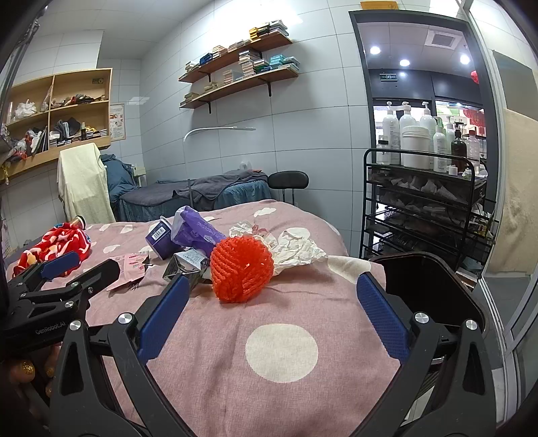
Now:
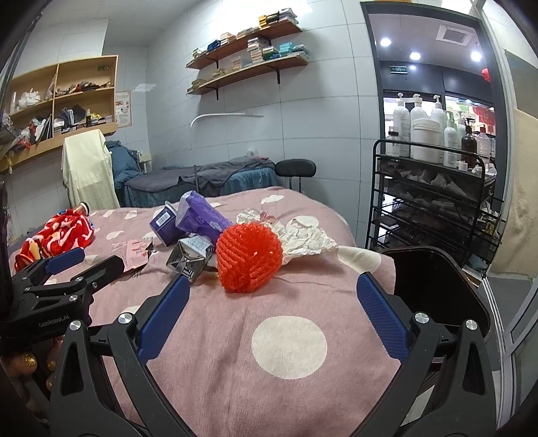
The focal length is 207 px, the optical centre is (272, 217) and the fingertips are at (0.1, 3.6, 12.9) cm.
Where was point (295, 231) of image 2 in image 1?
[286, 243]
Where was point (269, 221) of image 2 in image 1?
[261, 234]
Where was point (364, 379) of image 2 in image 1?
[356, 382]
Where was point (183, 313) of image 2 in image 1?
[180, 322]
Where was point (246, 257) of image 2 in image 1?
[239, 269]
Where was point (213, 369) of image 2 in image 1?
[209, 375]
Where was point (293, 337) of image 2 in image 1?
[285, 344]
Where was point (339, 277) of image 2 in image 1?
[329, 286]
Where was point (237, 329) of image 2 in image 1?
[231, 337]
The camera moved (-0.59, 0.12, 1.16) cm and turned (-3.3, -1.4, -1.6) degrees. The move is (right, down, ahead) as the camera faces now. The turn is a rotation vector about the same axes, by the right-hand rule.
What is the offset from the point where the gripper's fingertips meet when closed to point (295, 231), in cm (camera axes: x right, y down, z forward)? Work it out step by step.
In image 1: (286, 243)
Lens distortion: small
Without the rotation = (286, 243) rotated by (3.3, 1.4, 1.6) degrees = (290, 231)
Disparity in x = 290 - 295 = -5 px, too small to triangulate
Depth ≈ 32.2 cm
Right of the camera = (x - centre x) · depth / focal length = (295 - 272) · 32.2 / 207 = 3.6 cm
Down from the camera = (y - centre y) · depth / focal length = (231 - 217) · 32.2 / 207 = 2.2 cm
Offset = (right, down, depth) - fingertips = (3.6, 2.2, 32.2) - (0.1, 3.6, 12.9) = (3.5, -1.4, 19.3) cm
Is that point where the fingertips would close? no
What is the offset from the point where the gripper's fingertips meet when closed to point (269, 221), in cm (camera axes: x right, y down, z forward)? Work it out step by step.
In image 1: (261, 234)
Lens distortion: small
Without the rotation = (261, 234) rotated by (3.3, 1.4, 1.6) degrees = (266, 222)
Disparity in x = 266 - 269 = -3 px, too small to triangulate
Depth ≈ 33.5 cm
Right of the camera = (x - centre x) · depth / focal length = (269 - 272) · 33.5 / 207 = -0.5 cm
Down from the camera = (y - centre y) · depth / focal length = (221 - 217) · 33.5 / 207 = 0.6 cm
Offset = (right, down, depth) - fingertips = (-0.5, 0.6, 33.5) - (0.1, 3.6, 12.9) = (-0.6, -3.0, 20.6) cm
Is that point where the fingertips would close? no
